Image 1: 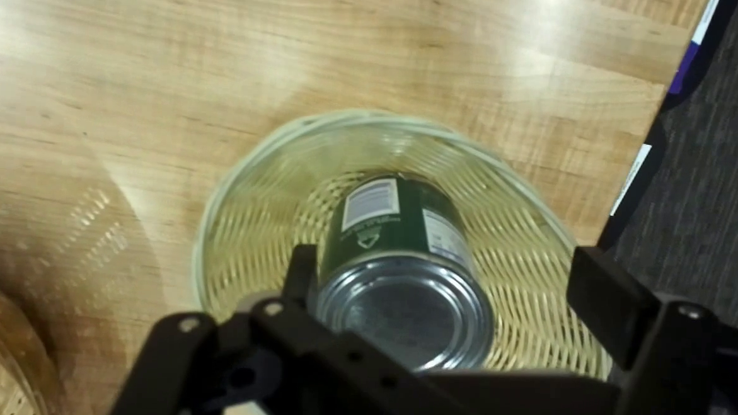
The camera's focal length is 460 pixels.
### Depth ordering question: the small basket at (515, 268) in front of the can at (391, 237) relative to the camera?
no

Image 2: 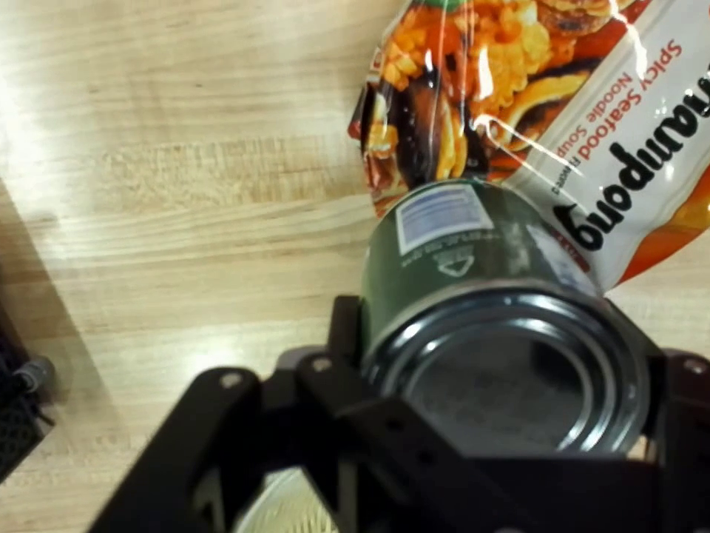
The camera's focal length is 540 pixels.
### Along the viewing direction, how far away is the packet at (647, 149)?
167mm

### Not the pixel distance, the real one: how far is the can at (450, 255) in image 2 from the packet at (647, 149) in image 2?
83mm

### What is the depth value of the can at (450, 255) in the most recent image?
133mm

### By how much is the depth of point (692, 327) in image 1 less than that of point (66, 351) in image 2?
136mm

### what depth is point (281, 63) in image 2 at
202mm

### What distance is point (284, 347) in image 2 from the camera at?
243mm

